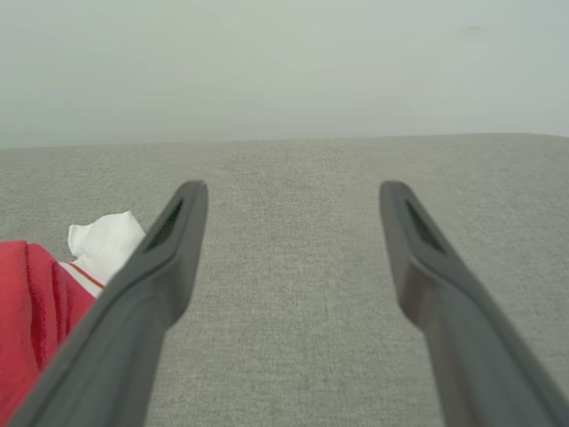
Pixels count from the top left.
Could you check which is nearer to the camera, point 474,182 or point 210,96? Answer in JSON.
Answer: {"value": "point 474,182"}
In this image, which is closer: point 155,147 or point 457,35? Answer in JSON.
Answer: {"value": "point 155,147"}
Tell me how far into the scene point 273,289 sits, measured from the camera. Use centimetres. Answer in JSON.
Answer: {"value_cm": 28.2}
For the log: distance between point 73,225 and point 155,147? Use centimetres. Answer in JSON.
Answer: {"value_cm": 14.3}
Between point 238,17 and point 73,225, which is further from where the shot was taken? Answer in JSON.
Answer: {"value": "point 238,17"}
